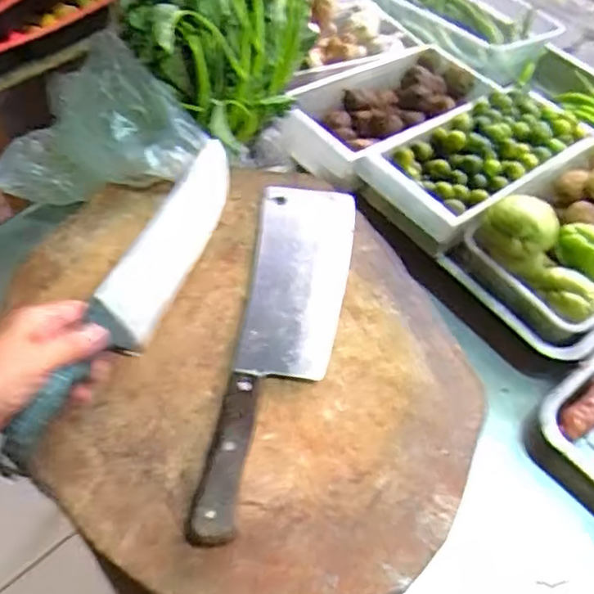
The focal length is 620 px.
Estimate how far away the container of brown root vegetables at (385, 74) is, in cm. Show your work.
Edges: (293, 161), (449, 55)
Real size ≈ 23.3 cm
Size in pixels = √((449 - 293)² + (161 - 55)²) = 189 px
Depth = focal length · real size / size in pixels = 620 · 23.3 / 189 = 76.4 cm
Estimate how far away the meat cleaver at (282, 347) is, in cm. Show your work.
Edges: (307, 189), (224, 544)
Real size ≈ 33.2 cm
Size in pixels = √((307 - 224)² + (544 - 189)²) = 365 px
Depth = focal length · real size / size in pixels = 620 · 33.2 / 365 = 56.4 cm
